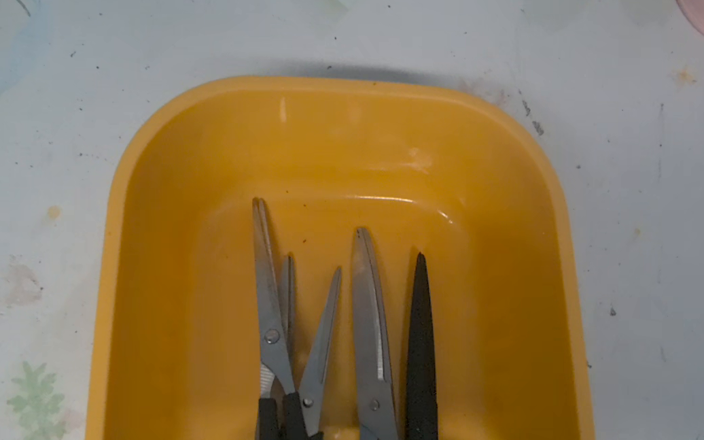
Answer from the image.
> When you look at this picture and think about how far things are from the camera, which would you say is nearer, the point at (700, 164) or the storage box at (340, 89)?
the storage box at (340, 89)
> So how far away from us is the point at (264, 64) in this picture?
26.5 centimeters
> I want to know how far the stored scissors at (364, 344) is from the storage box at (340, 89).
10.2 centimeters
> What is the Euclidean distance between the point at (264, 64) and the point at (624, 159)?
20.8 centimeters
